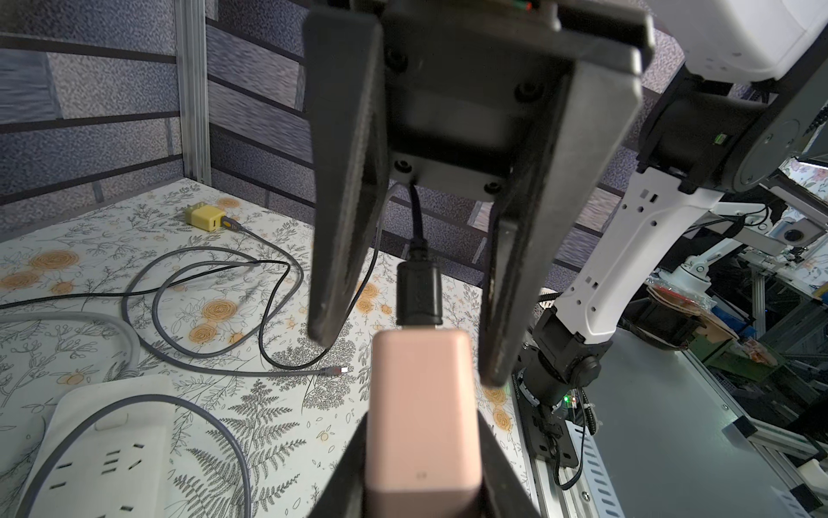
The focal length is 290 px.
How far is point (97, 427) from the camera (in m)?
0.234
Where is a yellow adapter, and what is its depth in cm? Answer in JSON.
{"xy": [203, 219], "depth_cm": 49.4}
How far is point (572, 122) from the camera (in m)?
0.072
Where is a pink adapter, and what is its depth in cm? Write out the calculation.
Location: (423, 404)
Endpoints: (367, 423), (478, 423)
Span in pixels = 478 - 367 = 111 px
Actual span ~ 2.4 cm
Depth = focal length * actual span / span in pixels = 290 * 2.4 / 111 = 6.3 cm
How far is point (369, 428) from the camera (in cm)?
6.3
